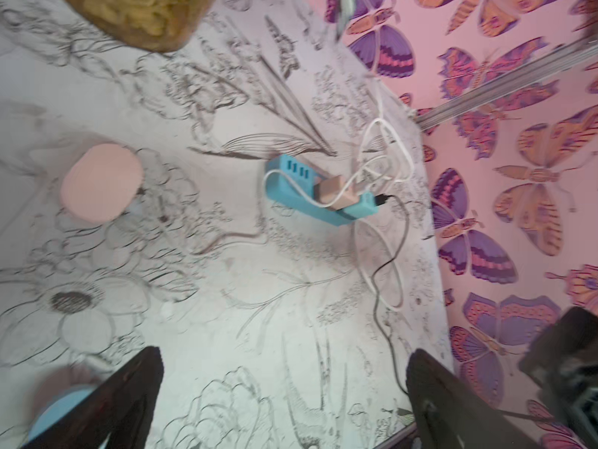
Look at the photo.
fingers to the blue power strip forward along the gripper's axis (centimetres) ... 22.4
